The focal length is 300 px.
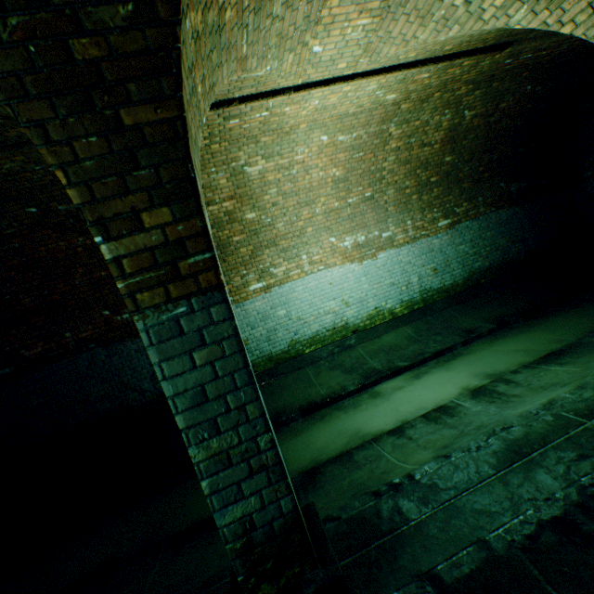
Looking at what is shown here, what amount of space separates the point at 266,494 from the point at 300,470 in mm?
2477

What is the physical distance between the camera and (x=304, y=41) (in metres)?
3.38

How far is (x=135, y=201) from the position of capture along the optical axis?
1.45 m

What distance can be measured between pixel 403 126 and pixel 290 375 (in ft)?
18.7

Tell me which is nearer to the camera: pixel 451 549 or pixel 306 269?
pixel 451 549

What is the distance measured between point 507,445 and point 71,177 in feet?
11.1

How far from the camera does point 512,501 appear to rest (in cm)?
190

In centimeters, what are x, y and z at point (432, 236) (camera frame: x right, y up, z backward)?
(343, 153, -750)

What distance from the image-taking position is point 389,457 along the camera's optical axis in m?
3.19

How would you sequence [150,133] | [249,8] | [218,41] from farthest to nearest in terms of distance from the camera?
[249,8] → [218,41] → [150,133]

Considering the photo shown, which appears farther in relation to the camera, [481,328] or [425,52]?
[481,328]

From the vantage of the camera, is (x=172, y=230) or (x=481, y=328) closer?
(x=172, y=230)

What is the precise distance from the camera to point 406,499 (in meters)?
2.19

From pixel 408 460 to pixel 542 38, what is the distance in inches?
276

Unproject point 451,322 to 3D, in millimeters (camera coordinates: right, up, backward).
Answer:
(3565, -589, -6852)

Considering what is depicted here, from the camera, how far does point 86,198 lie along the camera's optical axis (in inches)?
55.2

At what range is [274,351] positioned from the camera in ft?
21.8

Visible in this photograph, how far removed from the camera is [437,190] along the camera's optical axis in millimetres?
7418

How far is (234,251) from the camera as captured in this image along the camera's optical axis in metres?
6.36

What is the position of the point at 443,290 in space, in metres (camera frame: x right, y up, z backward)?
(3.71, 0.15, -7.54)

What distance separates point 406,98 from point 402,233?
9.47 ft

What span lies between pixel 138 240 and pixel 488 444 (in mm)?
2966

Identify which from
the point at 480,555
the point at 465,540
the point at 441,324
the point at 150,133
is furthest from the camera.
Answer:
the point at 441,324
